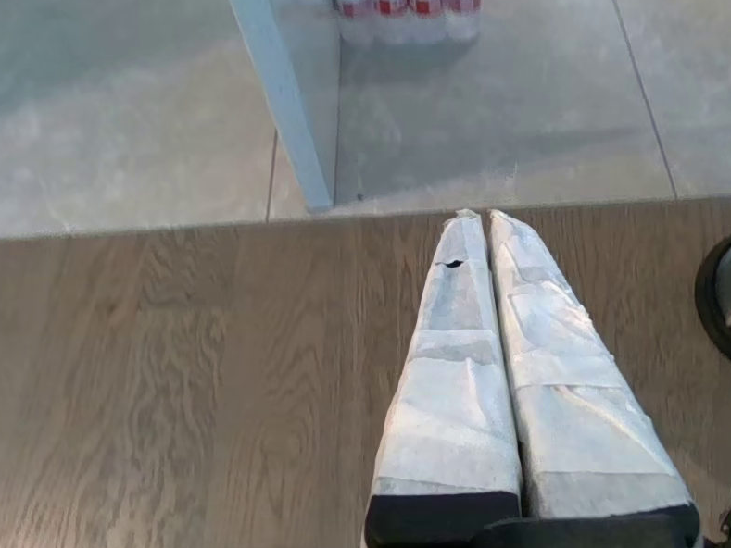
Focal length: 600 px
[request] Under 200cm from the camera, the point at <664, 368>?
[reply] yes
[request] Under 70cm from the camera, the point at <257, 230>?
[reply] no
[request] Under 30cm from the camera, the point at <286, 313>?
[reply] no
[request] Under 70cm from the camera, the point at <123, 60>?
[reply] no
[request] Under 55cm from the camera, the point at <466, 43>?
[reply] no
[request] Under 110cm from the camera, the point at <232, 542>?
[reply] yes
